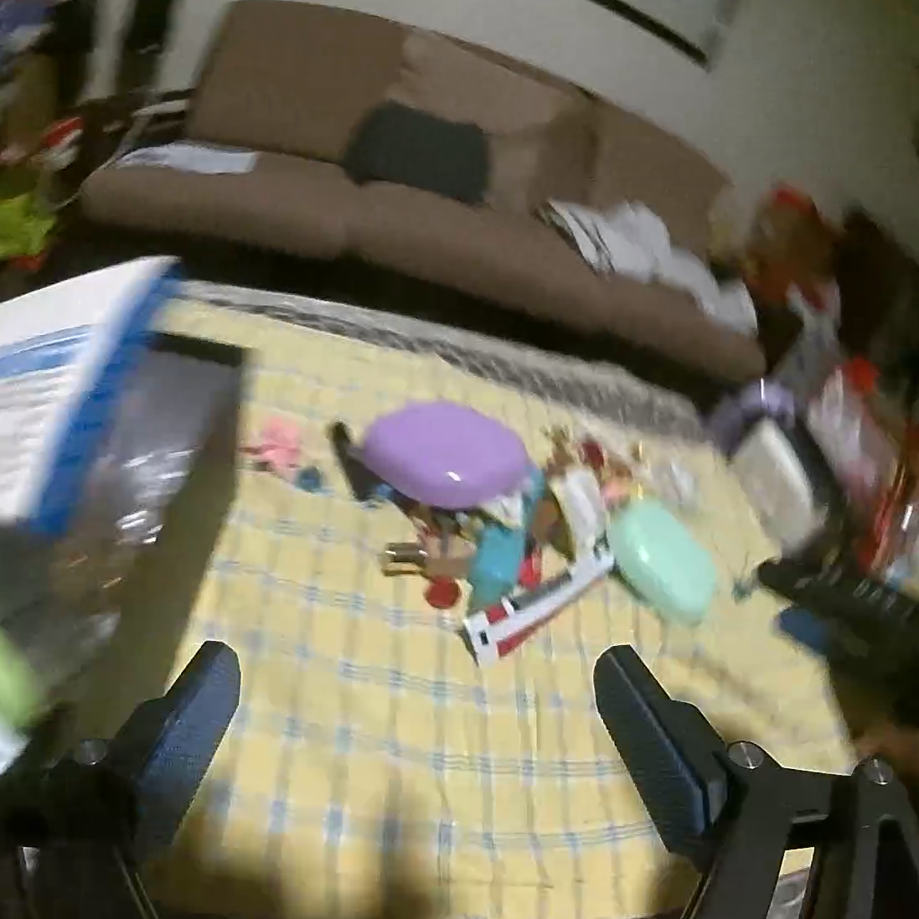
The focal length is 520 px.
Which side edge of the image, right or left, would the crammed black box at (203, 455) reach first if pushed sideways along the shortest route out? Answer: left
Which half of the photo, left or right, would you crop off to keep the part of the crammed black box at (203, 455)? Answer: right
